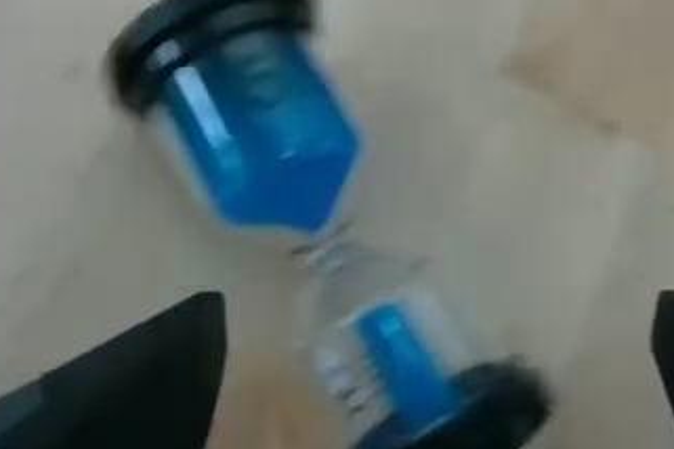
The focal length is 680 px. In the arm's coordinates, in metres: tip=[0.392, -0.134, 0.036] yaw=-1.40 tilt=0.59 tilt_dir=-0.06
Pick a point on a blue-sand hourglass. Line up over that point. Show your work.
Blue-sand hourglass: pixel (215, 68)
Where the gripper would land: (399, 327)
Offset right in the image ≈ -0.040 m
Offset up in the image ≈ 0.046 m
Image right, in the arm's axes = (cos(yaw), sin(yaw)) = (cos(-1.40), sin(-1.40)) = (0.170, -0.985)
Image up, in the arm's axes = (-sin(yaw), cos(yaw)) = (0.985, 0.170)
Move = offset right · image right + offset up · image up = -0.040 · (0.170, -0.985) + 0.046 · (0.985, 0.170) = (0.039, 0.047) m
Target = tip + move = (0.392, -0.134) + (0.039, 0.047) = (0.431, -0.087) m
Distance to move = √(0.039² + 0.047²) = 0.061 m
Already lined up (within 0.02 m)? 0.061 ≥ 0.02, so no
